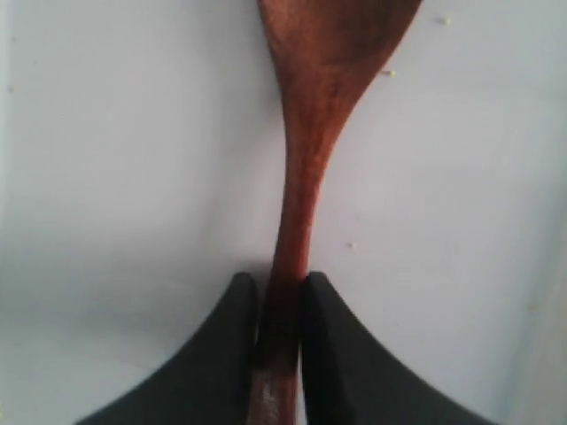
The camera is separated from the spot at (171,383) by 69 millimeters.
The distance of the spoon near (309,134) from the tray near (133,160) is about 50 millimeters.
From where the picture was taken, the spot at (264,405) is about 104 millimeters away.
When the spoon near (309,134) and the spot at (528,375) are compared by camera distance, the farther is the spot at (528,375).
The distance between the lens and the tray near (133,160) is 120 millimeters.
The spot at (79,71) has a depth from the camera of 116 millimeters.
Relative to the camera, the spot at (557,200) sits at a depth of 122 millimeters.
